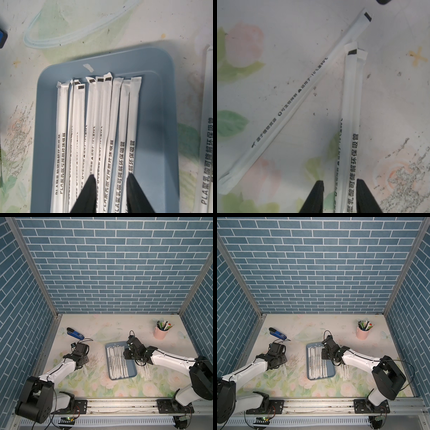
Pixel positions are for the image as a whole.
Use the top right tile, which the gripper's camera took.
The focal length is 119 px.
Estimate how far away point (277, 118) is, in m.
0.123
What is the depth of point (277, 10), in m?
0.128
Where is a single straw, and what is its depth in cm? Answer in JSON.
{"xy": [292, 110], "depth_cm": 12.5}
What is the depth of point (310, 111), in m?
0.126
